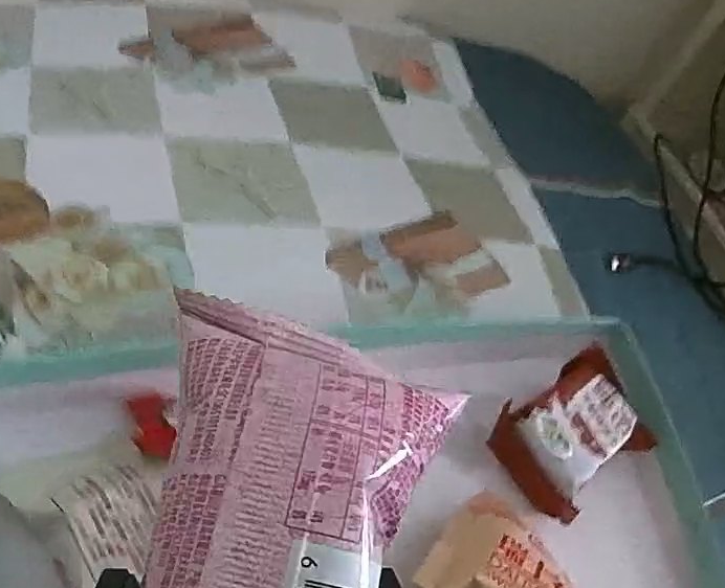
measured depth of the spot at (x=93, y=399) (cm): 19.8
the spot at (x=558, y=273) ↔ the spot at (x=436, y=114) distance (cm): 12.9
the spot at (x=545, y=91) depth from viewpoint (cm): 51.1
the spot at (x=238, y=496) depth estimate (cm): 9.4
